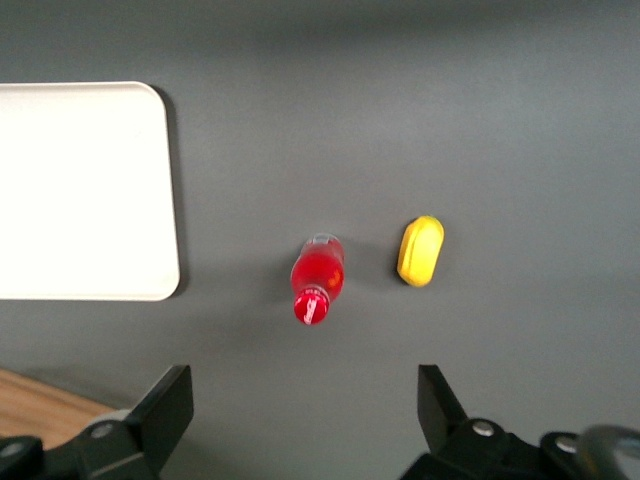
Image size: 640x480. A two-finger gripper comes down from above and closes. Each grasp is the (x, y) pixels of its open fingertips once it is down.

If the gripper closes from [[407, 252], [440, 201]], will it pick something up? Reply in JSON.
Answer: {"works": false, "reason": "finger_hits_object"}

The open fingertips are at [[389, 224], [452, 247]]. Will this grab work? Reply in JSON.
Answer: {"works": true}

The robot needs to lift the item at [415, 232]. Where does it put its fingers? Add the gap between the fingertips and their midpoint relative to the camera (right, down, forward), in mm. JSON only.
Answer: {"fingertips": [[394, 242], [440, 251]], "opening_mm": 56, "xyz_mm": [111, 8, 460]}

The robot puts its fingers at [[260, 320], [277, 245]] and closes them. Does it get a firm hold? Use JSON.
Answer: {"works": false, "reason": "misses"}

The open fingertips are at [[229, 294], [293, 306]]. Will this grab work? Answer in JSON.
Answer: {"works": false, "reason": "finger_hits_object"}

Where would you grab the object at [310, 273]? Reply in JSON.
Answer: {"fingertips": [[285, 282], [342, 293]]}

